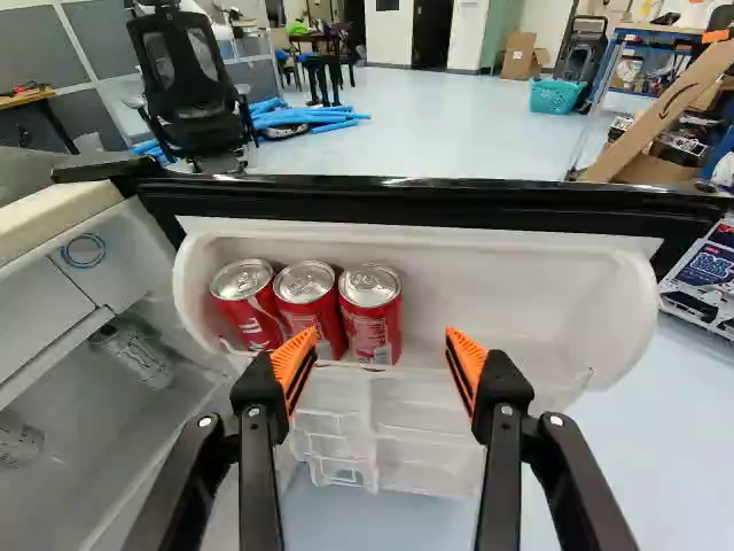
* **the red metal can at x=371, y=287 real-world length:** 3.8 in.
* **depth reading for the fridge at x=546, y=270:** 9.2 in.
* **which nearer the outermost can at x=123, y=341 vs the turquoise basket at x=552, y=96:** The outermost can.
* **sensor-to-red metal can at x=371, y=287 distance:** 9.0 in.
* **true width of the red metal can at x=371, y=287:** 1.9 in.
